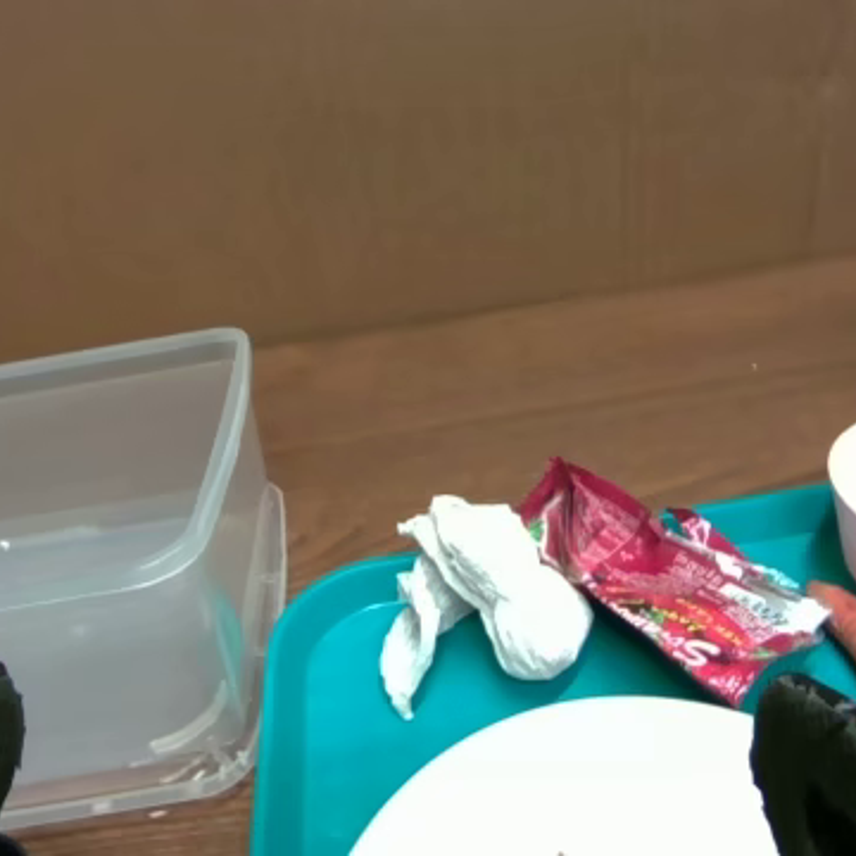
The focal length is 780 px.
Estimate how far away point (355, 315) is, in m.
0.620
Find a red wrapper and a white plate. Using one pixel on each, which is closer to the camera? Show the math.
Red wrapper: pixel (728, 617), depth ≈ 27.6 cm
White plate: pixel (602, 776), depth ≈ 24.6 cm
Comparison: 24.6 < 27.6
Closer: white plate
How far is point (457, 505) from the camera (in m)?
0.298
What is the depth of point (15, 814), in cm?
27.4
